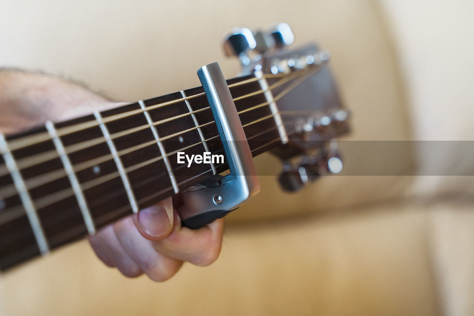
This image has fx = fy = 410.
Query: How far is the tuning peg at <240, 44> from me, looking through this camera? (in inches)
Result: 10.7 inches
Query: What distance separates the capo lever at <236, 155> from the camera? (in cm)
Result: 18.1 centimeters
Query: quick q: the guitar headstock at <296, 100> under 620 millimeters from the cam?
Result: yes
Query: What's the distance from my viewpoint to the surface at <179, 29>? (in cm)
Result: 34.6 centimeters
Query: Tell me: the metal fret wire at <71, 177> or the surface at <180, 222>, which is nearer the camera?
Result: the metal fret wire at <71, 177>
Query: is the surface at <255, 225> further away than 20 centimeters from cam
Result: yes
